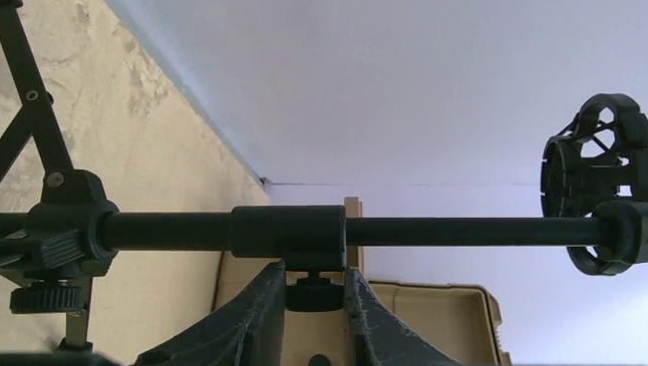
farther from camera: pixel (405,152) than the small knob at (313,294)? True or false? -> True
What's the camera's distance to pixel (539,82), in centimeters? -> 46.1 centimeters
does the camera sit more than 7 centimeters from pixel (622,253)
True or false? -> True
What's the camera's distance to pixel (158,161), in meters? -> 0.368 meters
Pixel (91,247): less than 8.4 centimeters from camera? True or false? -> False
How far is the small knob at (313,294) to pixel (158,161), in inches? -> 10.8 inches
